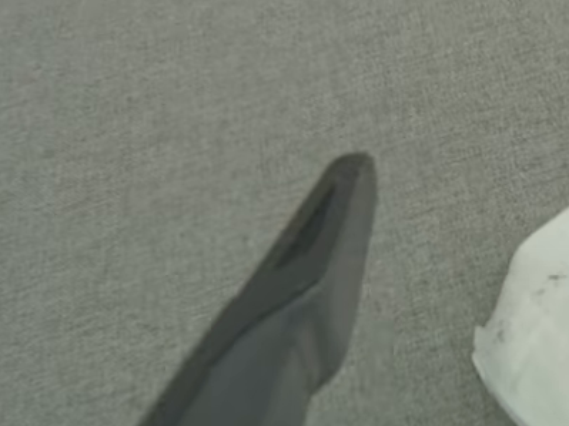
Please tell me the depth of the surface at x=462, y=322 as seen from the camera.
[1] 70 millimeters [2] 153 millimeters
2
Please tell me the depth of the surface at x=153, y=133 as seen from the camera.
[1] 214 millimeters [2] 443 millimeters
1
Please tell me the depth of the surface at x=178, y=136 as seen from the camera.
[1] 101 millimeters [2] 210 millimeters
2
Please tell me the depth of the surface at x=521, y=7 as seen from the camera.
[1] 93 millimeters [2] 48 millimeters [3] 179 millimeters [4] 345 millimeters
3
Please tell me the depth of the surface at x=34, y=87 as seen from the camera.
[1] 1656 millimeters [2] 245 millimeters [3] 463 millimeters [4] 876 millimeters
2
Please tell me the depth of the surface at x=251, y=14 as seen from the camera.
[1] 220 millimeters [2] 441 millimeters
1
